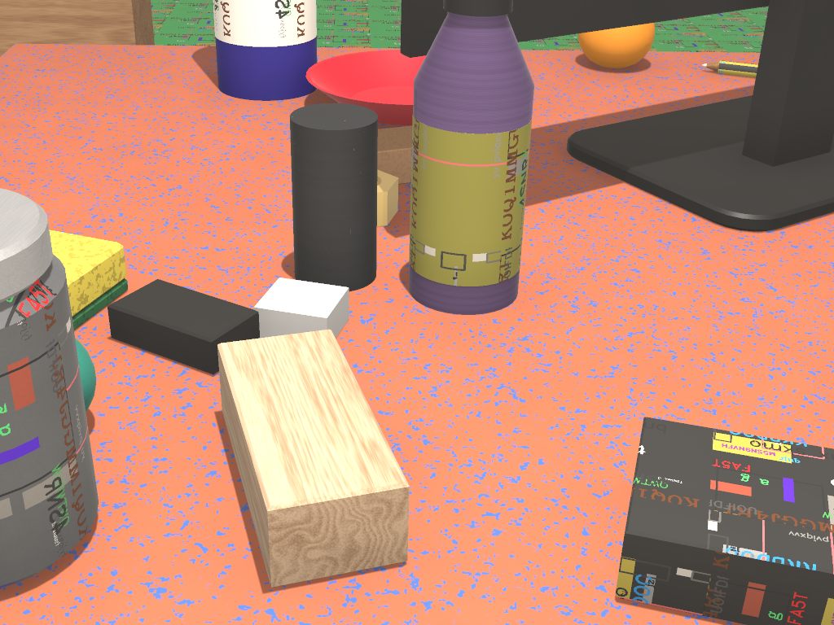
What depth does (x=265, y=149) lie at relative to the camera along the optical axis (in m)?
0.69

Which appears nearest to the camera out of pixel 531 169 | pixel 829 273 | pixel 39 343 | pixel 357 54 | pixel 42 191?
pixel 39 343

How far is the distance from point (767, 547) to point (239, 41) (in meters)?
0.57

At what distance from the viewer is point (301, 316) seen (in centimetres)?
46.1

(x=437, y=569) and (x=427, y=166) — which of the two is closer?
(x=437, y=569)

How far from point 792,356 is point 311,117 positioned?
0.798 ft

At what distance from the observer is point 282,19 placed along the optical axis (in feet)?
2.50

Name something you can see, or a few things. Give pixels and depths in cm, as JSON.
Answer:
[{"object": "cylinder", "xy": [335, 194], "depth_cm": 49.1}]

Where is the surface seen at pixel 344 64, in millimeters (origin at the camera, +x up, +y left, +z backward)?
(189, 56, -811)

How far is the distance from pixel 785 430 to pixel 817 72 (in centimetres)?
31.3

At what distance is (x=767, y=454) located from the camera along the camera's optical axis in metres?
0.36

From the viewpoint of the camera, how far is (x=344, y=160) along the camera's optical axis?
0.48m

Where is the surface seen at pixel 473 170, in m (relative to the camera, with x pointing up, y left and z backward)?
(0.062, -0.025, -0.465)

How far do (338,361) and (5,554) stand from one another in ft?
0.43

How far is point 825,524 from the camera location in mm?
327

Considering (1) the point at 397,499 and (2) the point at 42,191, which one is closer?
(1) the point at 397,499

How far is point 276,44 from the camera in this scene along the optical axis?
2.525 ft

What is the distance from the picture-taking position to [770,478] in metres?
0.35
